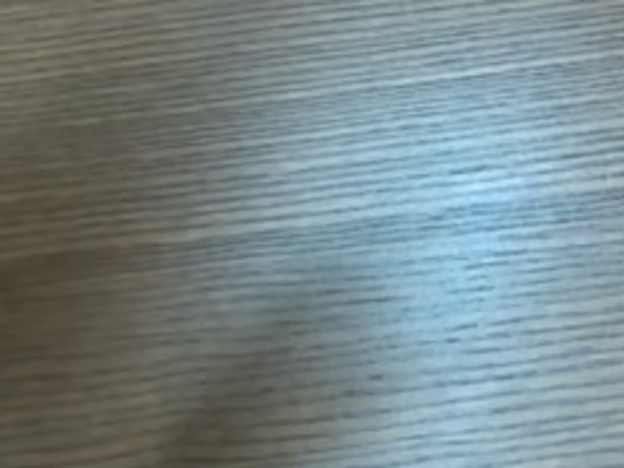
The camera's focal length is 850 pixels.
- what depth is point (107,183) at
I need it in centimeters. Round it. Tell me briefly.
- Relative to the camera, point (107,183) sits at a depth of 27 centimeters.
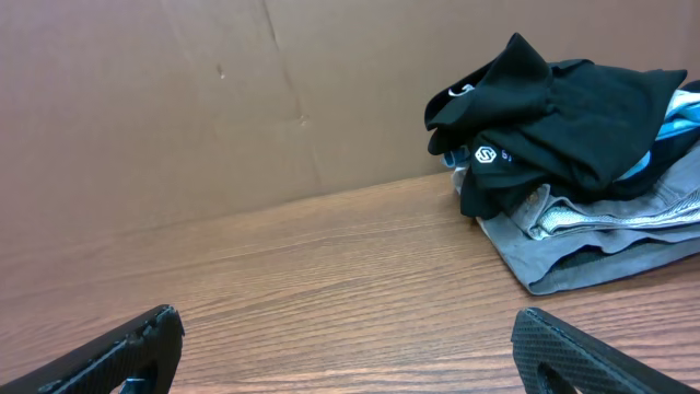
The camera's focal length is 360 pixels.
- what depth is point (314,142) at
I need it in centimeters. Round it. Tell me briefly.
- Relative to the camera, point (314,142) sits at a depth of 62 centimeters.
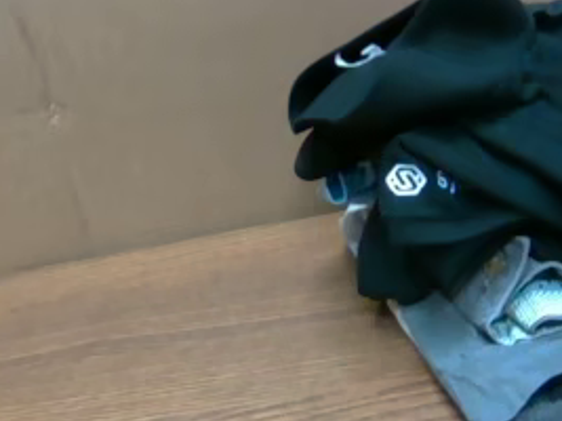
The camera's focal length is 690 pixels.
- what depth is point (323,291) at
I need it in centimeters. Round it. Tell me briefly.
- Relative to the camera, point (323,291) sits at a depth of 52 centimeters.
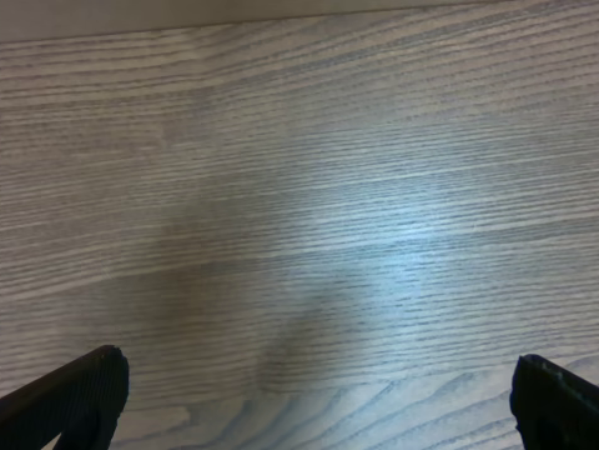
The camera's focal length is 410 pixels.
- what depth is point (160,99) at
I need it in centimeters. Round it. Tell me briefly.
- Relative to the camera, point (160,99) sits at a depth of 28 centimeters.
